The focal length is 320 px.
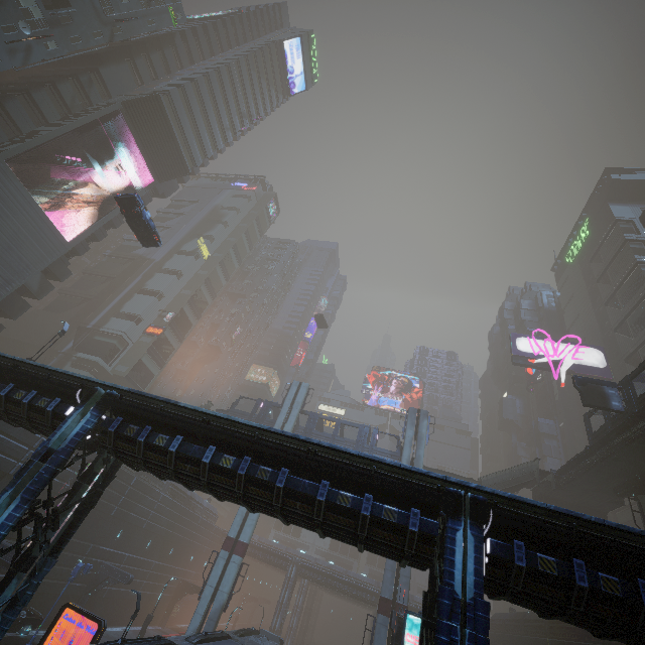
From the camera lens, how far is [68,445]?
37.8ft

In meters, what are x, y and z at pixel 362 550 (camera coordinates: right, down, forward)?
(1.26, 7.24, 10.23)

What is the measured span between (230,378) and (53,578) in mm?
50183

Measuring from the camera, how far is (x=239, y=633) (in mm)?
22469

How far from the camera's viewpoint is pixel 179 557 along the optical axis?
43.0m

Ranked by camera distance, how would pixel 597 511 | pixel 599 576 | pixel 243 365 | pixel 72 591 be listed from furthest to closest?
pixel 243 365, pixel 597 511, pixel 72 591, pixel 599 576

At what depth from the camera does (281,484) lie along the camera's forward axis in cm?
988

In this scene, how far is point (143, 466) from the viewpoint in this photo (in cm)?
1156

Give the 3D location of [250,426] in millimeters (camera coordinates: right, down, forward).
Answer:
(-2465, 3568, 11031)

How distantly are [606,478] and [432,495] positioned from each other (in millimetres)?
28670

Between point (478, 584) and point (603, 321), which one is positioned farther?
point (603, 321)

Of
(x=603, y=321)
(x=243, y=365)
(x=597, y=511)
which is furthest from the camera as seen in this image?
(x=243, y=365)

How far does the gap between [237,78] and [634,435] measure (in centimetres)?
6422

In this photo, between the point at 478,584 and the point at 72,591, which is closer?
the point at 478,584

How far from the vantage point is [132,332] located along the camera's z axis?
5331cm

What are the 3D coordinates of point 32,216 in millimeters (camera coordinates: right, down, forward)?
(-27065, -9932, 30125)

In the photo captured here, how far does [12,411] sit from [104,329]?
149 ft

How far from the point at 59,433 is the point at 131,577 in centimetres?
2723

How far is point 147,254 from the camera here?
6644 centimetres

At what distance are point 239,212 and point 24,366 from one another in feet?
228

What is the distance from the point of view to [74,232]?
3584cm

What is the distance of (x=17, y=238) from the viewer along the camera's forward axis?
2930cm
